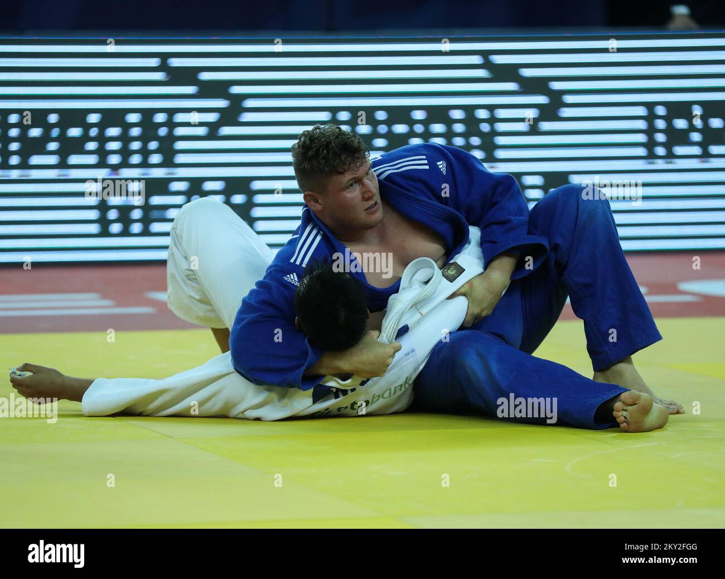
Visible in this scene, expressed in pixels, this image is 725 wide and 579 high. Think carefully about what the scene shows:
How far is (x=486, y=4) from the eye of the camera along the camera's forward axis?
19922mm

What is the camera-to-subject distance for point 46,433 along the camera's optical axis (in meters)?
6.00

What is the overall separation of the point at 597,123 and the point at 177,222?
1196 centimetres

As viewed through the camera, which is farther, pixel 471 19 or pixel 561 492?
pixel 471 19

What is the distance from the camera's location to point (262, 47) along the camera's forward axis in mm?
18562

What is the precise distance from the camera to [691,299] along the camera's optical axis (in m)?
13.7

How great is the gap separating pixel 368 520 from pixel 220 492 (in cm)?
60

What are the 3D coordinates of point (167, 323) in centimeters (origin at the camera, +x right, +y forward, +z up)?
(-117, 1224, -21)

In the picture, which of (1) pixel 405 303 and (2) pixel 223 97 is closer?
(1) pixel 405 303

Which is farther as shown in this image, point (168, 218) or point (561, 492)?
point (168, 218)

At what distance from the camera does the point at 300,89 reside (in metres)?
18.6

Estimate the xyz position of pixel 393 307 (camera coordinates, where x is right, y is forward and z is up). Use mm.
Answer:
(93, 6129, -54)

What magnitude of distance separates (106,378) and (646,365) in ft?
8.85

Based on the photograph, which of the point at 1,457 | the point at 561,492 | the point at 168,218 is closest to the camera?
the point at 561,492

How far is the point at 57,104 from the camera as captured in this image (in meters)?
18.1

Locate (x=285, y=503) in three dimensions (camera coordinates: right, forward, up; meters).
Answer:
(-0.16, 4.30, -0.45)

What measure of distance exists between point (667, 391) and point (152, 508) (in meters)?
3.58

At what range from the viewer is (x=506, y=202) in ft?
22.5

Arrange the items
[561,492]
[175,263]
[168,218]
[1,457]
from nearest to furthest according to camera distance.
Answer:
1. [561,492]
2. [1,457]
3. [175,263]
4. [168,218]

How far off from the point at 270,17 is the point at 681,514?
51.1 feet

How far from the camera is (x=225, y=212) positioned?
7590 mm

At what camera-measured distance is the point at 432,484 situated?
4629mm

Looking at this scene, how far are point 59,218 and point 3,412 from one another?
37.4 feet
